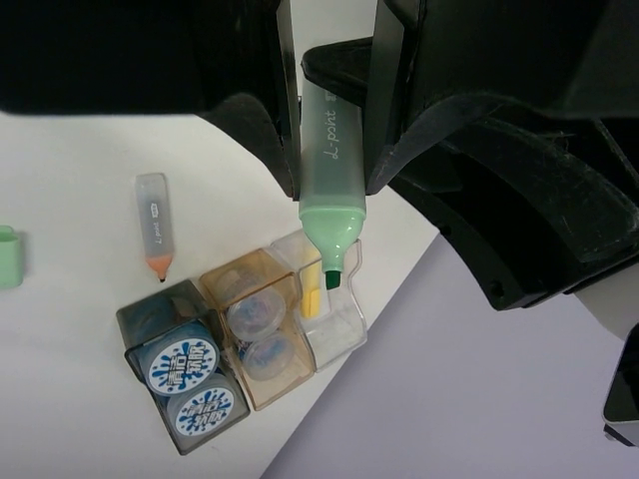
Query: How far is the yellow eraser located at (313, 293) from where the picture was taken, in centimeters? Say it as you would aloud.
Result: forty-eight centimetres
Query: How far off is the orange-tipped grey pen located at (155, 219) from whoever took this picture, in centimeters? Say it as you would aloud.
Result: thirty-three centimetres
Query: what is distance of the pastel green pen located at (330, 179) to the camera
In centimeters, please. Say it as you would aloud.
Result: fourteen centimetres
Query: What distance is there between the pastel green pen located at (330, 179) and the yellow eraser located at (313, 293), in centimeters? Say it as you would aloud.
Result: thirty-five centimetres
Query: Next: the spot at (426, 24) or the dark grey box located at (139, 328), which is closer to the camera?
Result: the spot at (426, 24)
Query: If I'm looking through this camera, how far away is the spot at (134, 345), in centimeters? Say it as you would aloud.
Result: thirty-one centimetres
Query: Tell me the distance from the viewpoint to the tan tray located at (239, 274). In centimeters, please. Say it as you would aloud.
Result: thirty-nine centimetres
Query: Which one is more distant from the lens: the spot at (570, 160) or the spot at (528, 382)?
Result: the spot at (528, 382)
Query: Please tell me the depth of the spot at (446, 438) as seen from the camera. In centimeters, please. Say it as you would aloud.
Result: fifty centimetres
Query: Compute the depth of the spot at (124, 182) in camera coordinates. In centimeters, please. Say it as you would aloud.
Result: thirty-two centimetres
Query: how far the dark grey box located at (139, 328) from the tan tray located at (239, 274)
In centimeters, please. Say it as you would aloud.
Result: ten centimetres
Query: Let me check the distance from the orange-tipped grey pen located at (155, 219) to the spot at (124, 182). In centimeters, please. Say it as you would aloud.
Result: four centimetres
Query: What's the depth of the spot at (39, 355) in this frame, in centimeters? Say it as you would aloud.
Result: thirty-four centimetres
